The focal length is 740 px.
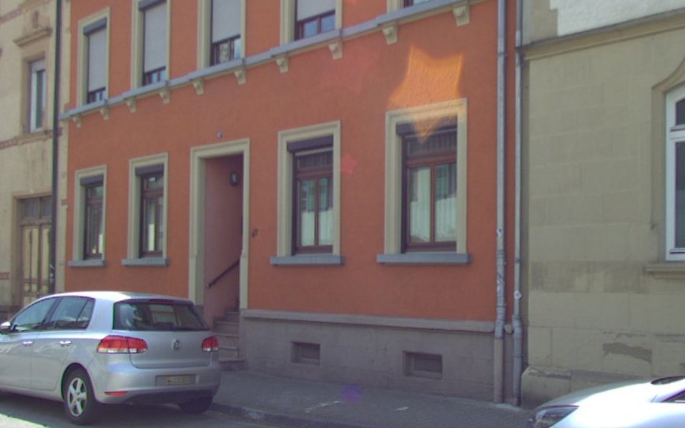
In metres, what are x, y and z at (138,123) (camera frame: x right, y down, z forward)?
(-4.11, -1.76, 15.05)

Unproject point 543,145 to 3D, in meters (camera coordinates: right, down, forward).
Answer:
(2.35, -0.76, 8.70)

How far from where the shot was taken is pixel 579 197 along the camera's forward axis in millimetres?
8331

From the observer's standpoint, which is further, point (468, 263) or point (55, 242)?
point (55, 242)

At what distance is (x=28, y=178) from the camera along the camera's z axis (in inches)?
715

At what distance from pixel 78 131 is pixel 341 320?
29.3ft

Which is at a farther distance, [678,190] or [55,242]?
[55,242]

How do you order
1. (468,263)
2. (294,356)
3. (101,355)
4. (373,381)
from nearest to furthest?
(101,355) < (468,263) < (373,381) < (294,356)

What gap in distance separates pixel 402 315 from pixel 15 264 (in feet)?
40.5

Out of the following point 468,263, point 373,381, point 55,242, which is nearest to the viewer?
point 468,263

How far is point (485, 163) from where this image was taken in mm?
9454

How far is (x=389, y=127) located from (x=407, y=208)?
1141 millimetres

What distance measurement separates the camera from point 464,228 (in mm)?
9564

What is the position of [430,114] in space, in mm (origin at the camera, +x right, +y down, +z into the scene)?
(1196, -1300, 10096)

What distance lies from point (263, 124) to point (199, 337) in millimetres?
4823

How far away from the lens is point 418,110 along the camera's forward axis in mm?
10249

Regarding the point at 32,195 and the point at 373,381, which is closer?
the point at 373,381

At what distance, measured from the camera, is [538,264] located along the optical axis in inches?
339

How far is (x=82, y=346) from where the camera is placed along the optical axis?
8.03 meters

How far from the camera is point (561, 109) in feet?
28.0

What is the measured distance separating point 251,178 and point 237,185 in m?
0.46

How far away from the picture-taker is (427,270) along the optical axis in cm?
995

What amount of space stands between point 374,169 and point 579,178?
3204mm
